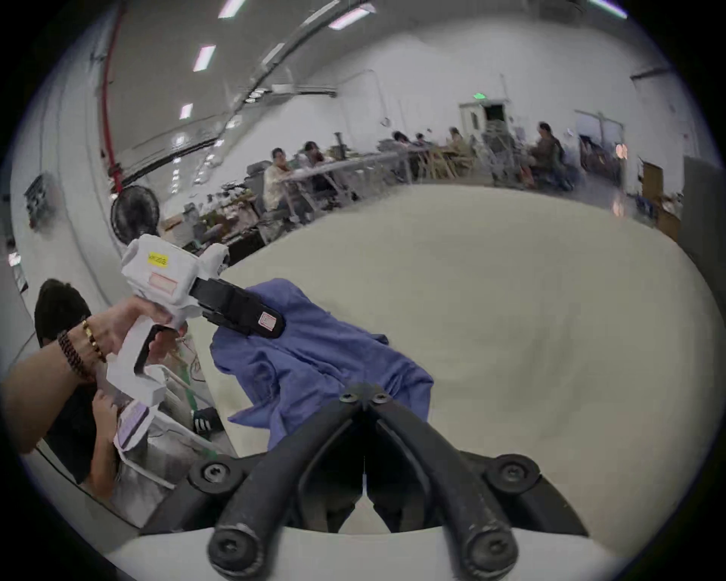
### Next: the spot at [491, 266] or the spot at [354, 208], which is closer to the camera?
The spot at [491, 266] is nearer.

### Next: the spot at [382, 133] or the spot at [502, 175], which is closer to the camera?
The spot at [502, 175] is nearer.

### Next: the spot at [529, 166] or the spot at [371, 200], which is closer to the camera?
The spot at [371, 200] is nearer.

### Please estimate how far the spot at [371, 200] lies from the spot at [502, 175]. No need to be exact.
Looks like 297 centimeters.

